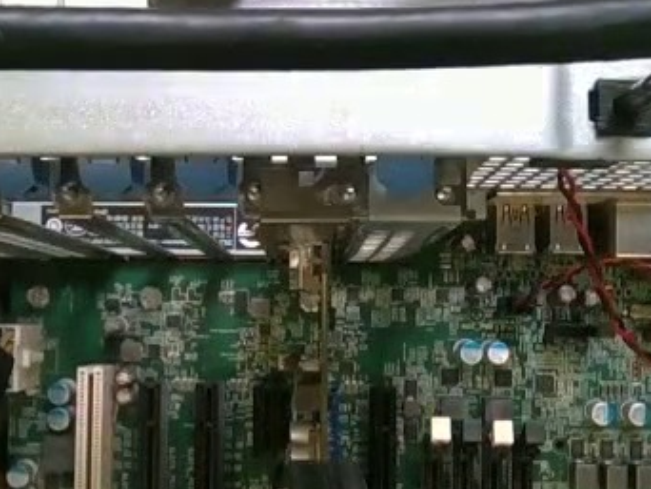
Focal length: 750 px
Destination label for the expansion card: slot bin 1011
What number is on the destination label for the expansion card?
1011
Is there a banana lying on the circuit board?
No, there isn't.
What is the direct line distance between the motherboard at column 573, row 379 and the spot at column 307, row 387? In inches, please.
about 3.7 inches
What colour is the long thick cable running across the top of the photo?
The thick cable is black.
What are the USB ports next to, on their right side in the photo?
a metal port housing
